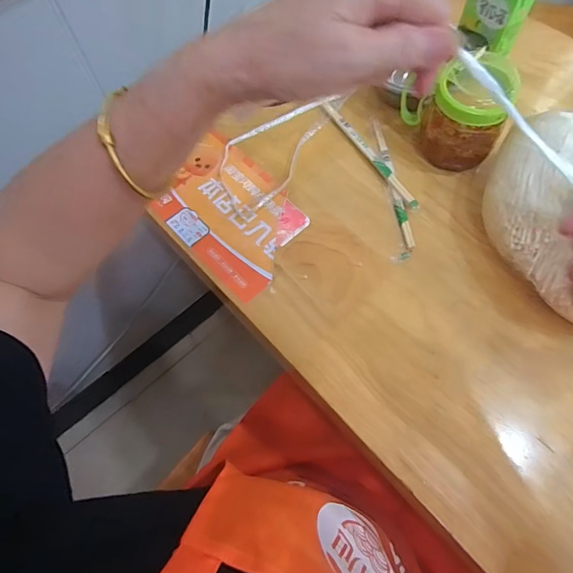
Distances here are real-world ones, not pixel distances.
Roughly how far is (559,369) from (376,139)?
0.319 metres

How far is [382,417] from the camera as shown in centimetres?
38.6

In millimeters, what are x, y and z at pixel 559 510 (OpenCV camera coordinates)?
(229, 187, 356)

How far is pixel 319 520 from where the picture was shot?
35.0cm

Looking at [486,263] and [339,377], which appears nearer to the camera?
[339,377]

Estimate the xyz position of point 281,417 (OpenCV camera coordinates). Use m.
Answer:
(-0.007, 0.173, 0.561)

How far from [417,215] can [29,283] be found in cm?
37.6

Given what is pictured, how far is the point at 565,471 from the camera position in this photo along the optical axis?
0.367 meters

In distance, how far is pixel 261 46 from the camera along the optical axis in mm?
203

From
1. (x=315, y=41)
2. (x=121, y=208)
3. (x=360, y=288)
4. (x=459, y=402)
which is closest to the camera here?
(x=315, y=41)

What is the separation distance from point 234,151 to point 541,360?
404 millimetres

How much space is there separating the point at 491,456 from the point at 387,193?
0.937 feet

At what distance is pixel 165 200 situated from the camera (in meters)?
0.494

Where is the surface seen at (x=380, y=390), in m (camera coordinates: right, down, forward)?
(0.089, 0.097, 0.399)

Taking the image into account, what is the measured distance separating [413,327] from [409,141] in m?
0.237

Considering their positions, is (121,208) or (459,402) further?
(459,402)

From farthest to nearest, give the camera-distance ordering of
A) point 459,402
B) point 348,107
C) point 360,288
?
point 348,107
point 360,288
point 459,402

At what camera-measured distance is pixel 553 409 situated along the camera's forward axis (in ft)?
1.283

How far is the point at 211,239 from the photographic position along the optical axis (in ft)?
1.558

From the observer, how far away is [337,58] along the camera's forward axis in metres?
0.206

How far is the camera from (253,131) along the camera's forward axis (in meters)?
0.531

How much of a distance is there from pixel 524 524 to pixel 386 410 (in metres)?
0.139

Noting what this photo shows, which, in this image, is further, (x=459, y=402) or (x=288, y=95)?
(x=459, y=402)
